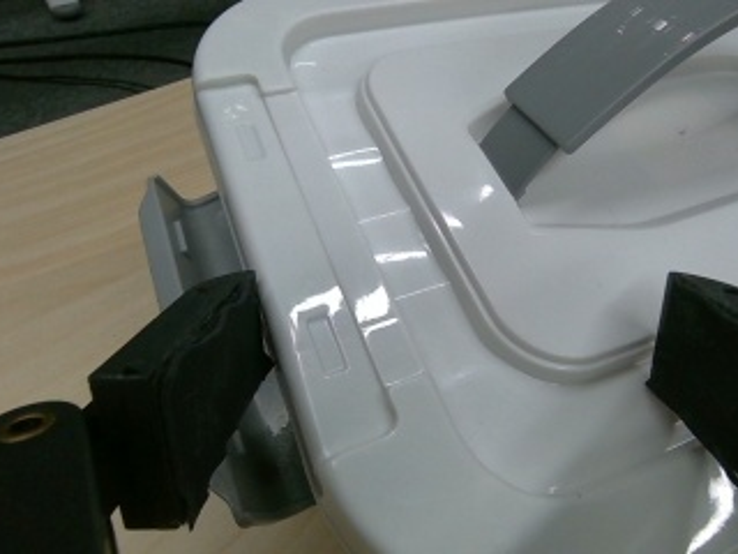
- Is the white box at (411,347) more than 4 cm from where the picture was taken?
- Yes.
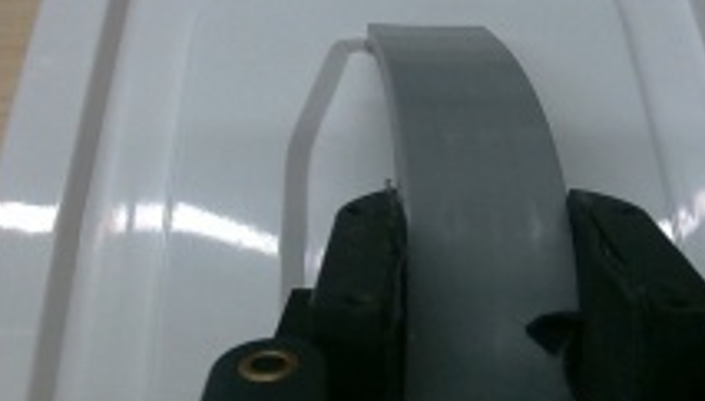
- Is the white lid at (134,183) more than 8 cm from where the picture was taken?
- Yes.
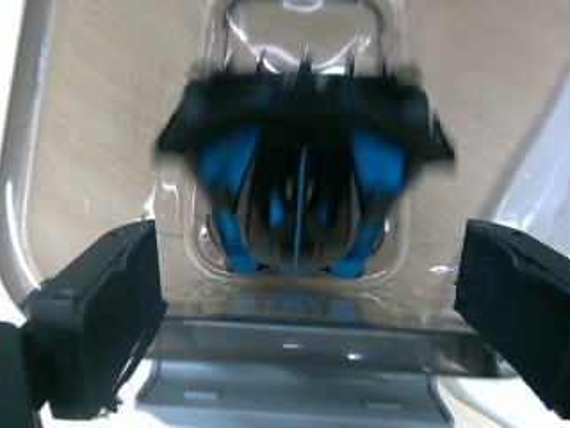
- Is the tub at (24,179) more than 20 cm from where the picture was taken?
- Yes.
